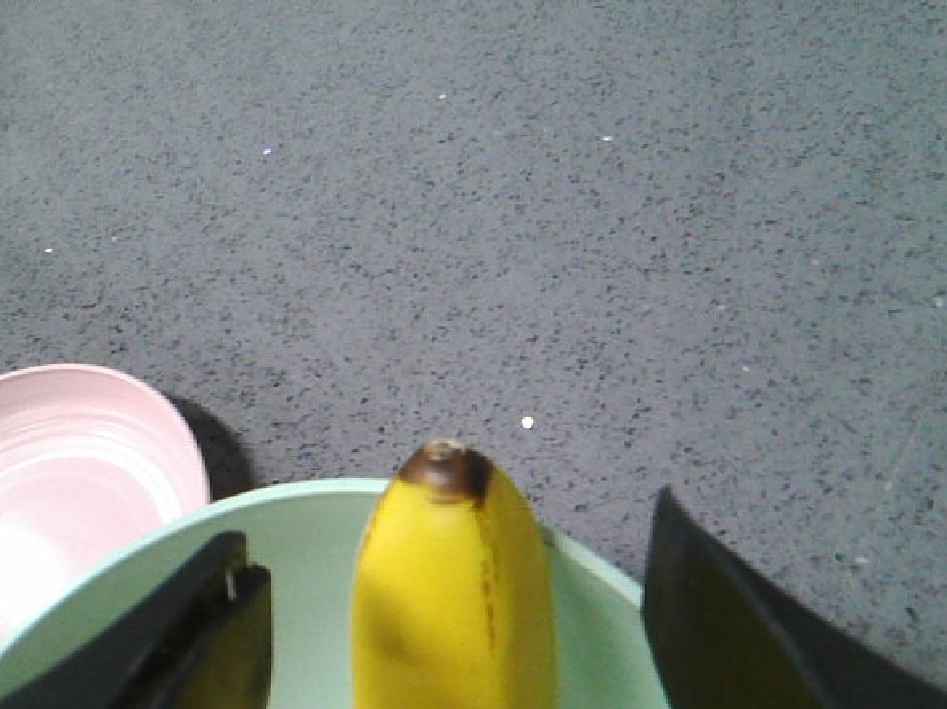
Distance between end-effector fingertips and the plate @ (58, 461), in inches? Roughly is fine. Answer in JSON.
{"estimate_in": 11}

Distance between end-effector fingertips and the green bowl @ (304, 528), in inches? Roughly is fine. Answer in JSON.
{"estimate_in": 3}

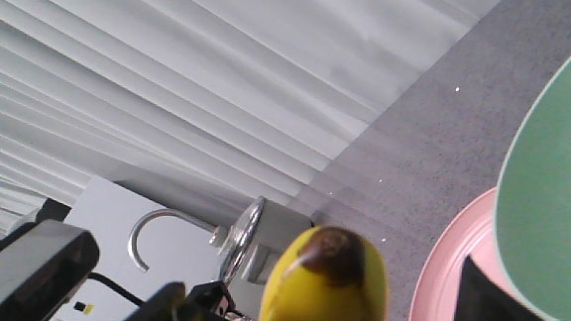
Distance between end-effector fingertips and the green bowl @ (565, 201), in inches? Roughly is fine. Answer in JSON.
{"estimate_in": 10}

